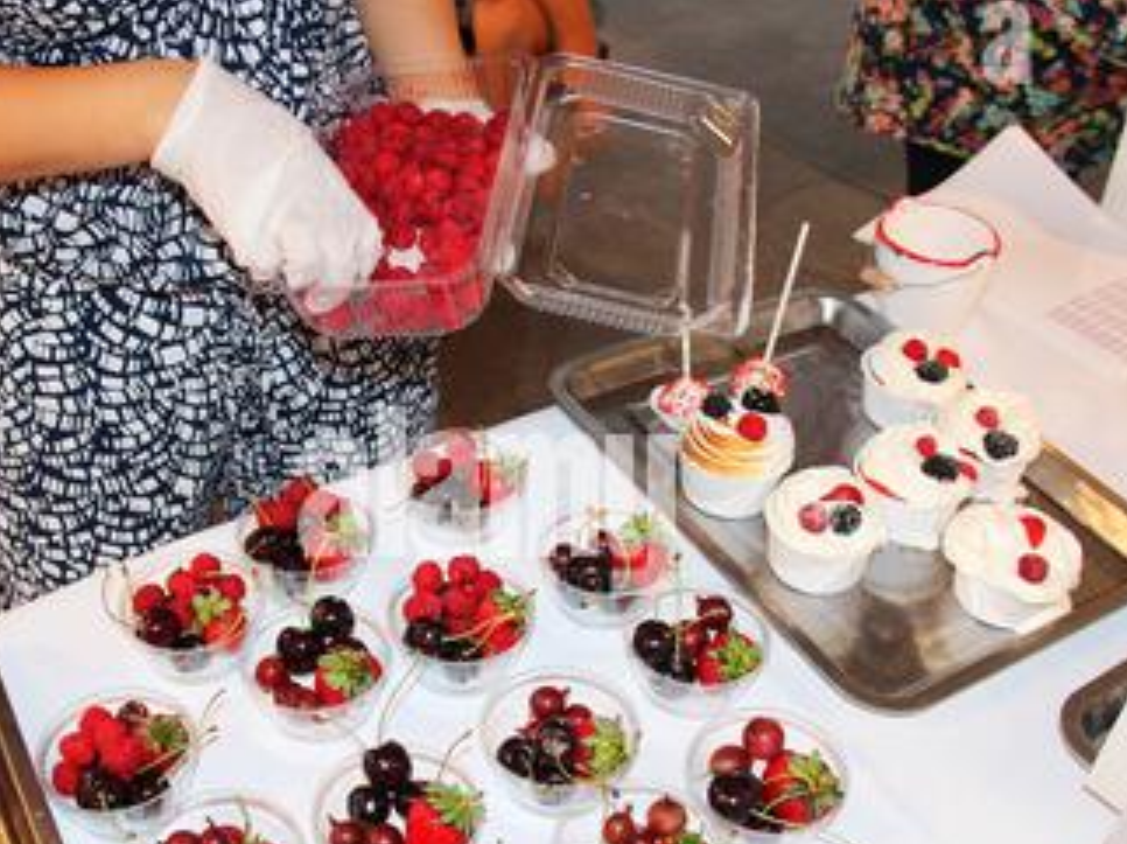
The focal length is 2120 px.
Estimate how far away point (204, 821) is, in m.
1.135
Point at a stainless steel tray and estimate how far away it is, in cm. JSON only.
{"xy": [904, 583], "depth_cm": 128.0}
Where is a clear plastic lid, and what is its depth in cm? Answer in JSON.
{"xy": [635, 201], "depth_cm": 131.9}
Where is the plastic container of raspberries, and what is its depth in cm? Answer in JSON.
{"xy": [547, 197], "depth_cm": 141.8}
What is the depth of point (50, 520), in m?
1.316
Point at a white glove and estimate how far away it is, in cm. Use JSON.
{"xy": [267, 187], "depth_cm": 118.5}
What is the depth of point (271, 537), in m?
1.245
